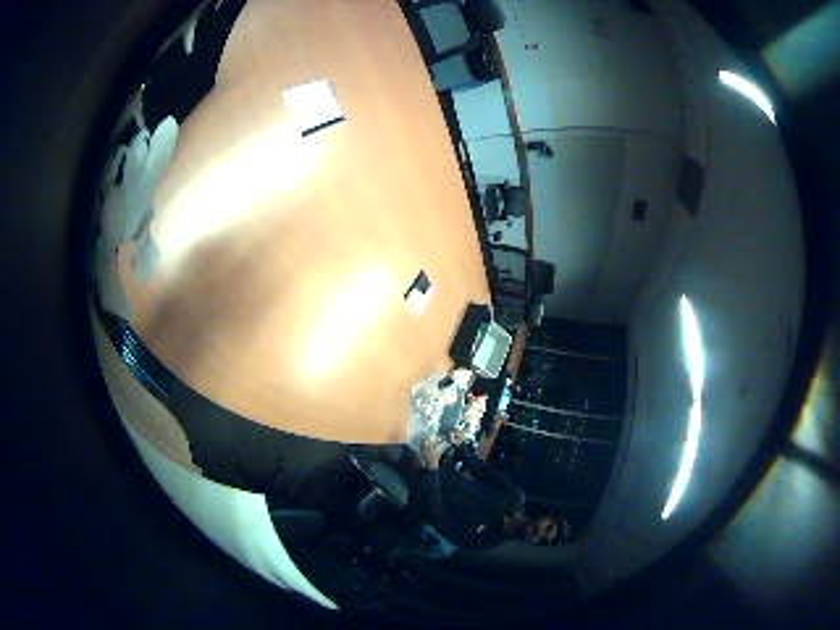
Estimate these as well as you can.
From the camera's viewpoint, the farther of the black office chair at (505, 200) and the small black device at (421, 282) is the black office chair.
